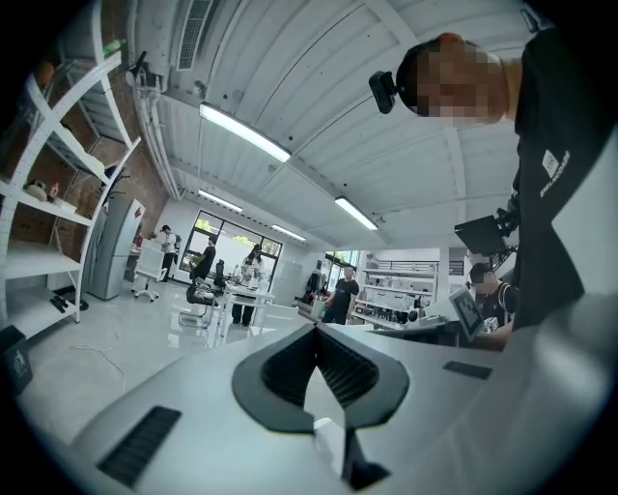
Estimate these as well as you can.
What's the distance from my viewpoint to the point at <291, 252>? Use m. 5.50
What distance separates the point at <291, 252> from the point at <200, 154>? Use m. 4.15
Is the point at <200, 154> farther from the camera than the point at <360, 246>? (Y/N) N
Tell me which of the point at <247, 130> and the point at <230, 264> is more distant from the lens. point at <230, 264>
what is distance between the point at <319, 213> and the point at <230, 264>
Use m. 3.63
